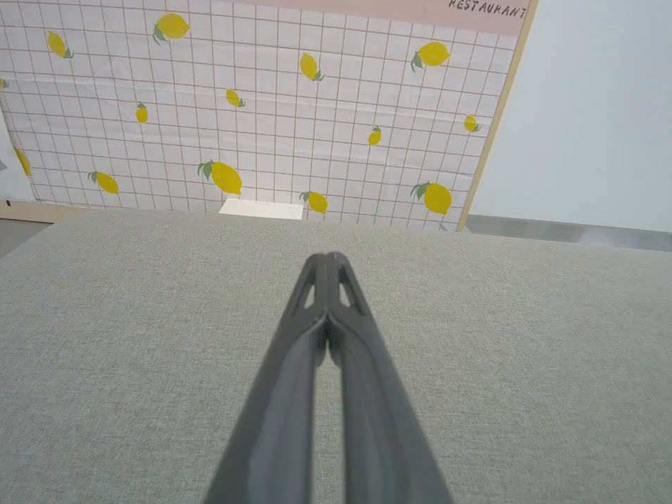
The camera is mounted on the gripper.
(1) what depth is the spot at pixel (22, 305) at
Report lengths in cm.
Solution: 27.6 centimetres.
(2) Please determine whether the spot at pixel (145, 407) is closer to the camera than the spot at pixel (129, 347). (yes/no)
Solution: Yes.
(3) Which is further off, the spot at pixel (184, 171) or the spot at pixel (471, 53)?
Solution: The spot at pixel (184, 171).
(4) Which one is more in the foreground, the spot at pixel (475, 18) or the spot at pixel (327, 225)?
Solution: The spot at pixel (327, 225).
